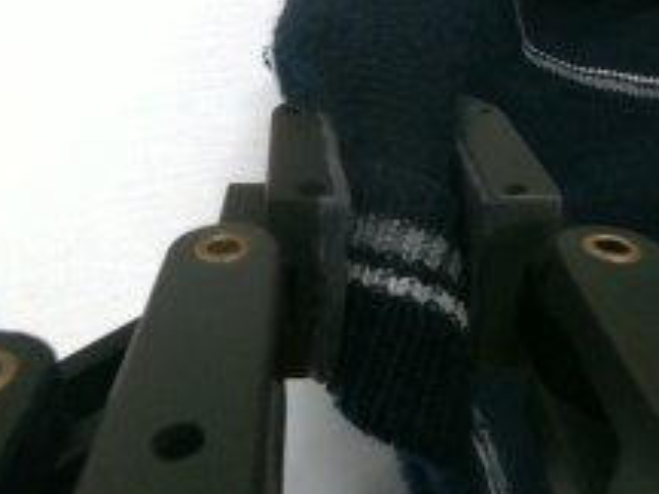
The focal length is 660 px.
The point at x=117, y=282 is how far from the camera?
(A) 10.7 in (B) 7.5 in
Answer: (B)
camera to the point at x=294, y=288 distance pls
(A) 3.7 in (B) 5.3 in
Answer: (A)
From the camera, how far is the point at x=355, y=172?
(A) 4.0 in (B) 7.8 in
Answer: (A)
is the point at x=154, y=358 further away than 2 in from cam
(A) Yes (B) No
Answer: (A)
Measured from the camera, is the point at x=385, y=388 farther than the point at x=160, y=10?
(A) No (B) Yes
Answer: (A)
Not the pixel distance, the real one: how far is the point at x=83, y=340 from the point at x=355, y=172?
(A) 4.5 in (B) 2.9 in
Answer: (A)
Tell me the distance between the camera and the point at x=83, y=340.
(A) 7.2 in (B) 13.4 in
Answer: (A)
